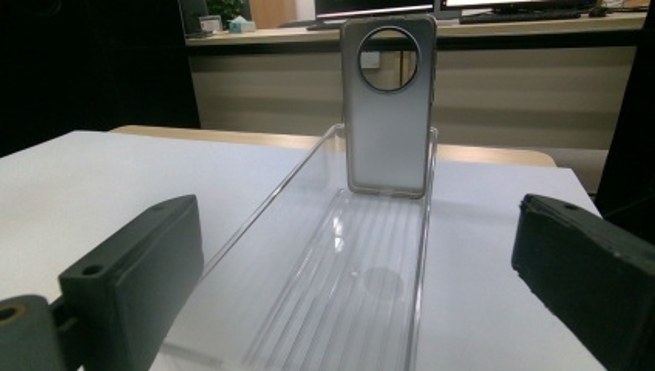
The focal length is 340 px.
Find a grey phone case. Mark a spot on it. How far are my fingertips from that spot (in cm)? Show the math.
Where the fingertips would meet: at (353, 204), depth ≈ 11.2 cm
Grey phone case: at (386, 108), depth ≈ 30.5 cm
Ahead = object depth - fingertip depth = 30.5 - 11.2 = 19.3 cm
Right of the fingertips ≈ 4.6 cm
Down from the fingertips ≈ -7.5 cm
Distance = √(ahead² + right² + down²) = √(19.3² + 4.6² + (-7.5)²) = 21.2 cm
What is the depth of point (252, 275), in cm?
19.7
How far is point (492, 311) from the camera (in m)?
0.214
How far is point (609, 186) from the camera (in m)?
1.077
